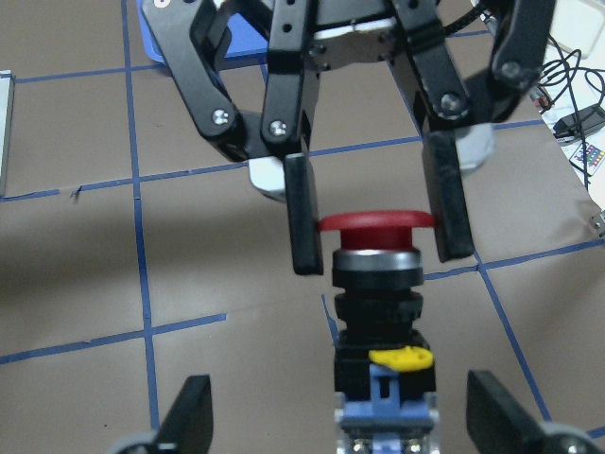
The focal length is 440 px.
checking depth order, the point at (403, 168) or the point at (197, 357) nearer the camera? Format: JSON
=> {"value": "point at (197, 357)"}
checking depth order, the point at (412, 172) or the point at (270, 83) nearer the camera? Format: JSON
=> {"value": "point at (270, 83)"}
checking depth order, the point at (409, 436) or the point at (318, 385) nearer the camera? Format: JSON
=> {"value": "point at (409, 436)"}
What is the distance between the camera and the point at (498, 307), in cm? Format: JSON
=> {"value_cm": 61.4}
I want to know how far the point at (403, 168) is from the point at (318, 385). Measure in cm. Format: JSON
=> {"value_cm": 36.5}
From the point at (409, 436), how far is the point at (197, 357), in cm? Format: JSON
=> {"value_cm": 46.8}
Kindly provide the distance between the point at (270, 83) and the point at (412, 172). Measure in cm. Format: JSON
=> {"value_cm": 60.6}
